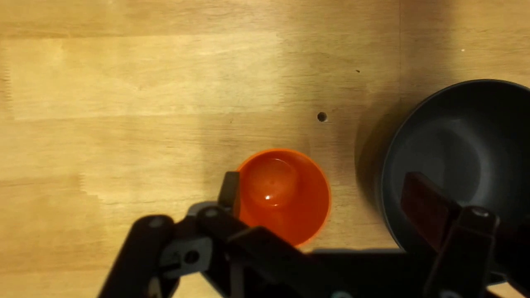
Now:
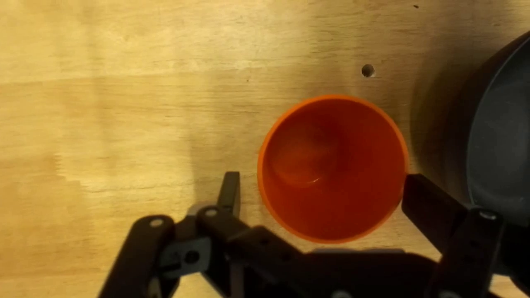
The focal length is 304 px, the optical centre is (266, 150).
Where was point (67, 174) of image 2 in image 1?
[88, 189]
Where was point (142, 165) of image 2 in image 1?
[147, 184]
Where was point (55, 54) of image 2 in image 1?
[86, 98]
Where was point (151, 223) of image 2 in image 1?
on the gripper
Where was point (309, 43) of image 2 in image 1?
[278, 95]
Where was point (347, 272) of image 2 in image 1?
on the gripper
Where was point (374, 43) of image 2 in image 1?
[327, 97]
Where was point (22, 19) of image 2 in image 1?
[63, 72]
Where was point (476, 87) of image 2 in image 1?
[388, 136]
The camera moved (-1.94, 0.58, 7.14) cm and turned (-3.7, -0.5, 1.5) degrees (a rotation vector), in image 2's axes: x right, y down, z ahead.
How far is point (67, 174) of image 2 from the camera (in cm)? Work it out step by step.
Same point in image 1: (88, 189)
Lens distortion: small
Without the rotation = (88, 189) rotated by (3.7, 0.5, -1.5) degrees = (94, 174)
Disparity in x = 94 − 67 = 27 px
Pixels from centre = 94 − 266 = -172 px
Depth = (focal length × move right − pixels from centre × move ahead) / disparity = (304 × (-1.94) − (-172) × 7.14) / 27 = (-589.76 − (-1228.08)) / 27 = 638.32 / 27 = 23.6 cm
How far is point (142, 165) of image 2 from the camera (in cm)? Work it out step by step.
Same point in image 1: (147, 184)
Lens distortion: small
Without the rotation = (147, 184) rotated by (3.7, 0.5, -1.5) degrees = (151, 167)
Disparity in x = 151 − 142 = 9 px, too small to triangulate
Estimated depth ≈ 23.8 cm
